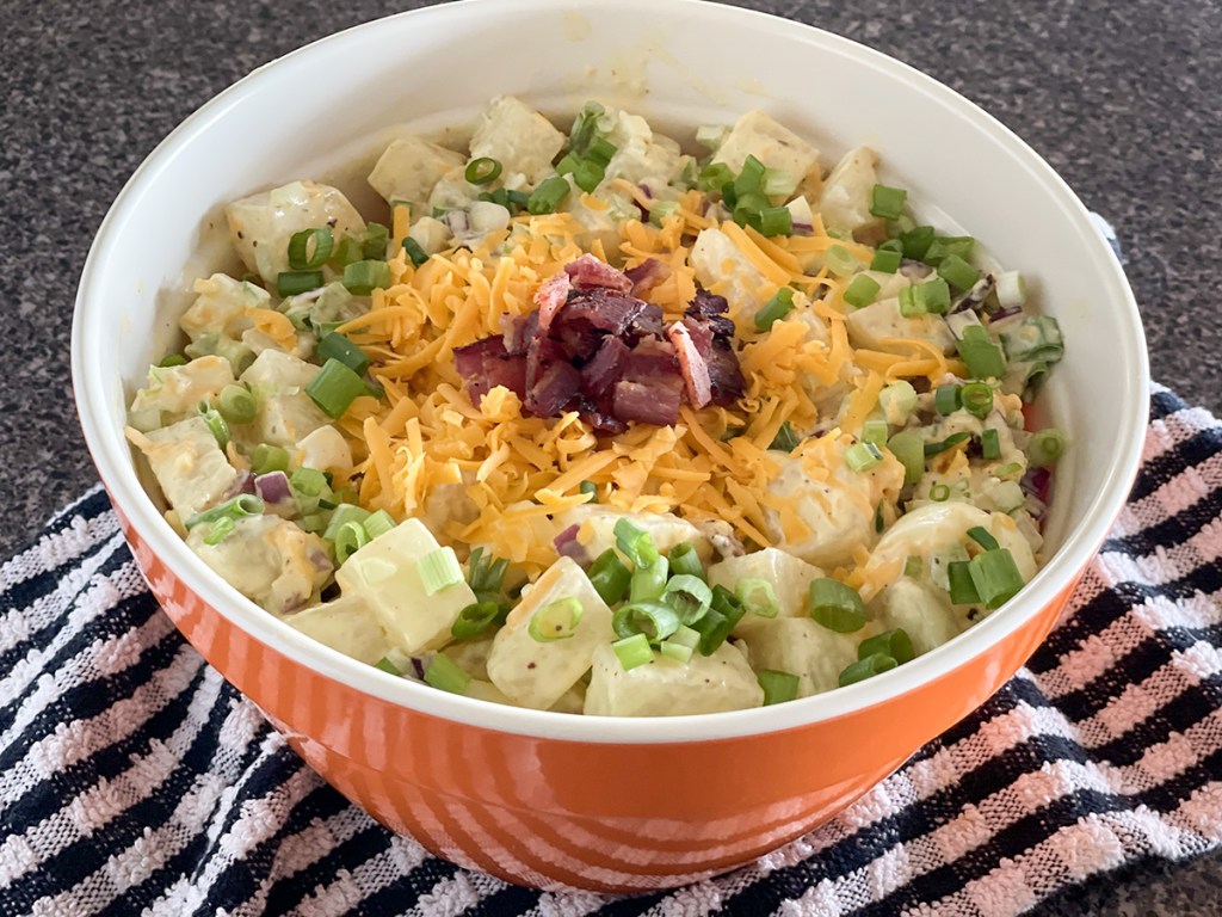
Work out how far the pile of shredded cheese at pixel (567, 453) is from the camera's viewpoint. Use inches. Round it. 15 inches.
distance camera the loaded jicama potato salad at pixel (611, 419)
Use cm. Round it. 39 centimeters.
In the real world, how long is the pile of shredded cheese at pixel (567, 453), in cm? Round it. 12 centimeters.
